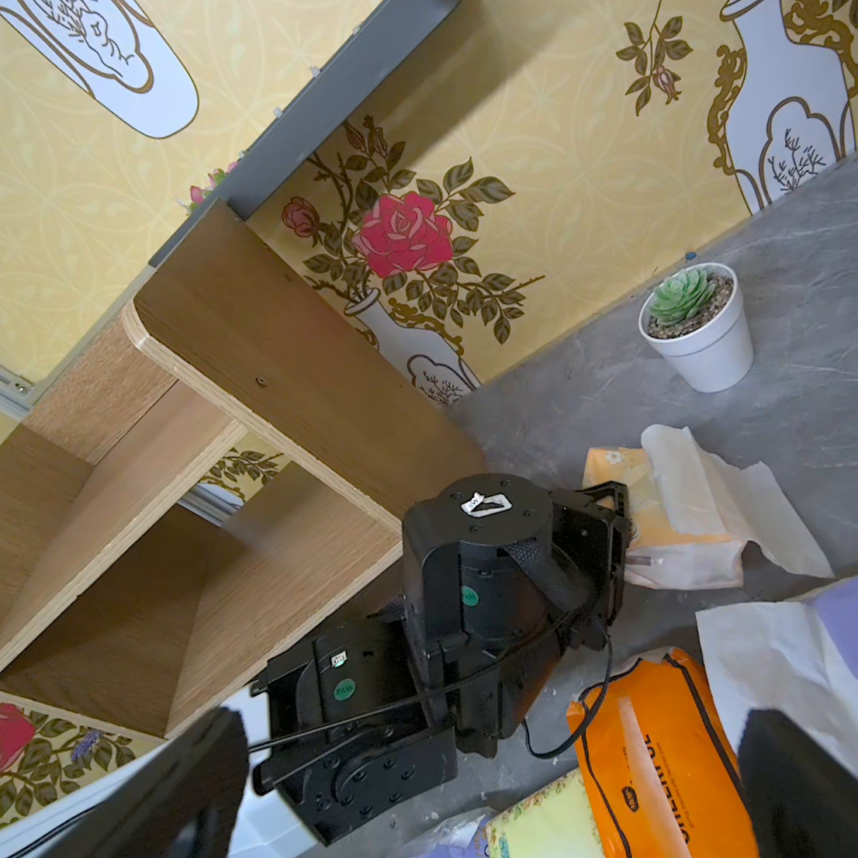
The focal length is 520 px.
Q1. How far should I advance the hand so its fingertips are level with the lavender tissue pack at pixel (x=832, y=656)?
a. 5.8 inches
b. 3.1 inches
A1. a. 5.8 inches

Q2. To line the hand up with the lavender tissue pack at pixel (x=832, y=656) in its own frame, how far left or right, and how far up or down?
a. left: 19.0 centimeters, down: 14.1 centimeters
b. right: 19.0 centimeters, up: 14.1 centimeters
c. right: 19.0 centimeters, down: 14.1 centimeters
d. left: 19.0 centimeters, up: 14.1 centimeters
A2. c. right: 19.0 centimeters, down: 14.1 centimeters

